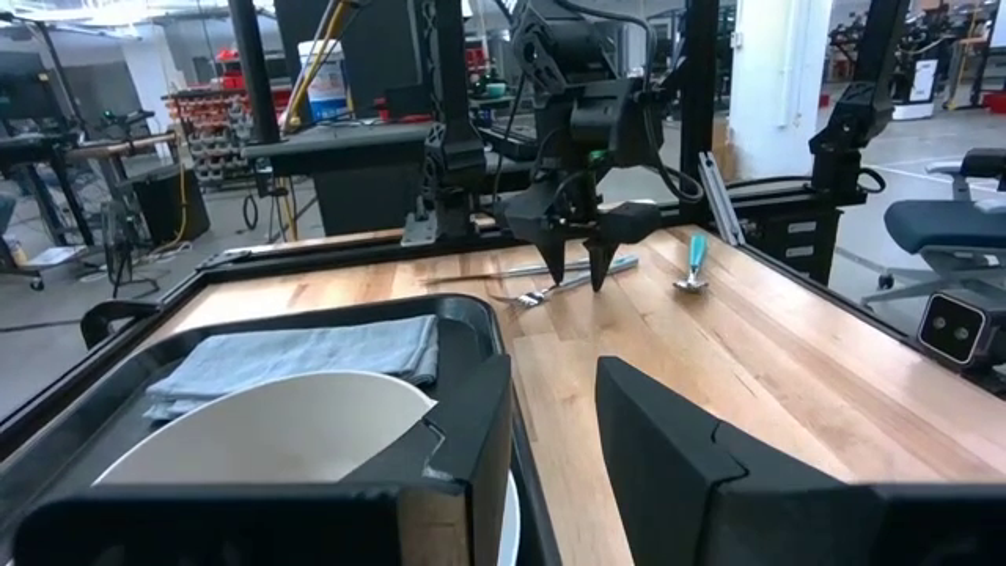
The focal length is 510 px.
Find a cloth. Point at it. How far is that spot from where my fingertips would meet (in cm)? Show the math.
Where the fingertips would meet: at (555, 377), depth ≈ 11.0 cm
Cloth: at (242, 360), depth ≈ 47.5 cm
Forward = object depth - fingertip depth = 47.5 - 11.0 = 36.5 cm
Right of the fingertips ≈ -25.9 cm
Down from the fingertips ≈ 4.9 cm
Distance = sqrt(forward^2 + right^2 + down^2) = sqrt(36.5^2 + (-25.9)^2 + 4.9^2) = 45.0 cm
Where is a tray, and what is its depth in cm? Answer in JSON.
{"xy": [99, 430], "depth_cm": 40.3}
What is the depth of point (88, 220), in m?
3.330
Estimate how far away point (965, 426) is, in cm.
34.6
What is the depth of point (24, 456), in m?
0.352
